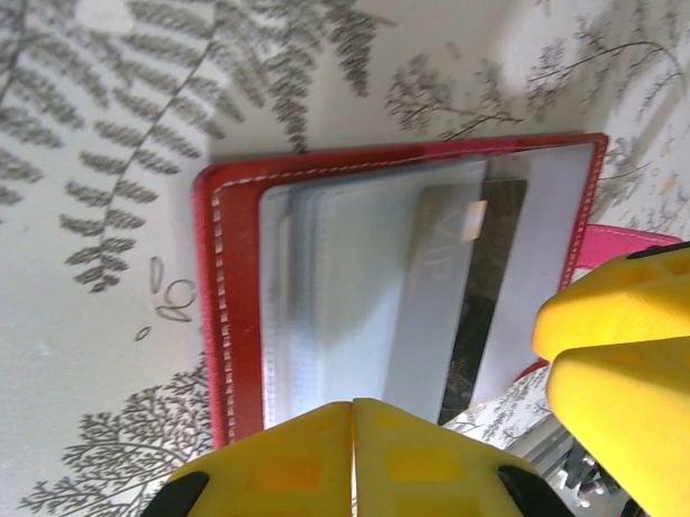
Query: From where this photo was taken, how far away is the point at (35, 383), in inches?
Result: approx. 3 inches
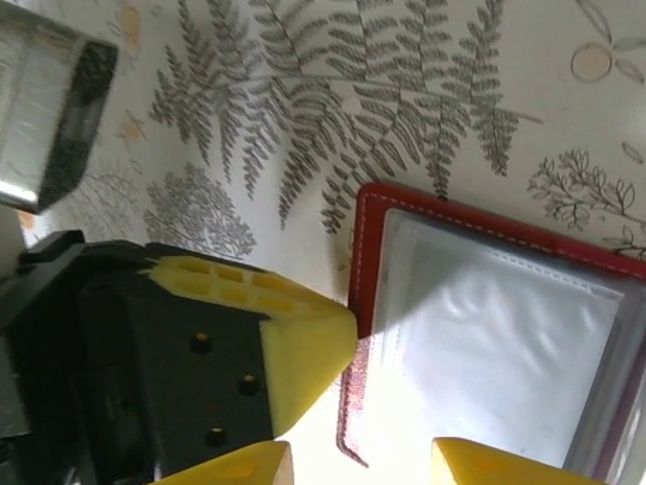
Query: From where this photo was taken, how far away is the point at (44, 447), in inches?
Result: approx. 5 inches
